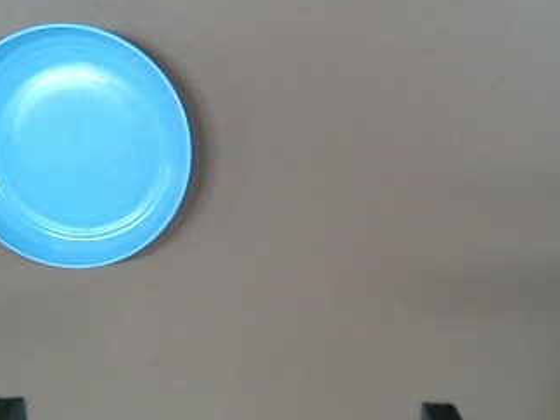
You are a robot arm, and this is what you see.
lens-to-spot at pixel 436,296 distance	58.4 cm.
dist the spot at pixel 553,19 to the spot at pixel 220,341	38.7 cm.
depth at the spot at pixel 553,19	52.5 cm.
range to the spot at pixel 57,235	56.6 cm.
